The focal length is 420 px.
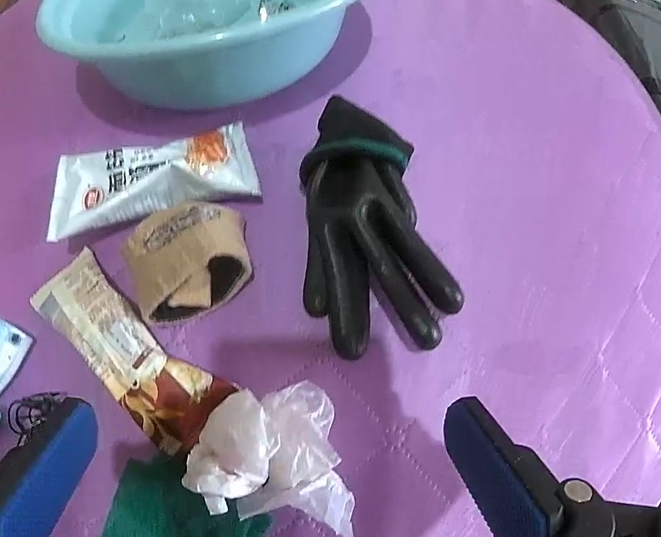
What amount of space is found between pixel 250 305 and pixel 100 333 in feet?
0.277

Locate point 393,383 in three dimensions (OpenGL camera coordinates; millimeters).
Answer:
(34, -59, -214)

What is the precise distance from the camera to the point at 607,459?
0.625 feet

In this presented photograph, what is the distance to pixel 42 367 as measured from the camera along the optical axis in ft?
0.691

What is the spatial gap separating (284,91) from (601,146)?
25.9 centimetres

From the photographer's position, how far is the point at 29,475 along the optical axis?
2.50 inches

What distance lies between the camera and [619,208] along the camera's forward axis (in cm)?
25.9

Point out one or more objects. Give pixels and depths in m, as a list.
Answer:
- brown cardboard sleeve (185, 263): 0.197 m
- white sachet (150, 187): 0.235 m
- brown-and-cream snack wrapper (130, 352): 0.193 m

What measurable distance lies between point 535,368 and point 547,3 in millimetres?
422

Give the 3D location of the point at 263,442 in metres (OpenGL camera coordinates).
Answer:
(-0.026, -0.071, -0.162)

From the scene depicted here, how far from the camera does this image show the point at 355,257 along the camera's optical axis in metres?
0.221

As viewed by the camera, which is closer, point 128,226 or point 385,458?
point 385,458

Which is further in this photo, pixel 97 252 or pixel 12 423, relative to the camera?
pixel 97 252

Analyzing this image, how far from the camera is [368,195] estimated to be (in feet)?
0.713

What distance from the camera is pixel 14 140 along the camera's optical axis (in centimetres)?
28.2

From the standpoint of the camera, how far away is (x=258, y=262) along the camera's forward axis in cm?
24.3

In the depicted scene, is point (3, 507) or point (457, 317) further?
point (457, 317)

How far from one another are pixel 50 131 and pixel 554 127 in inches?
16.22
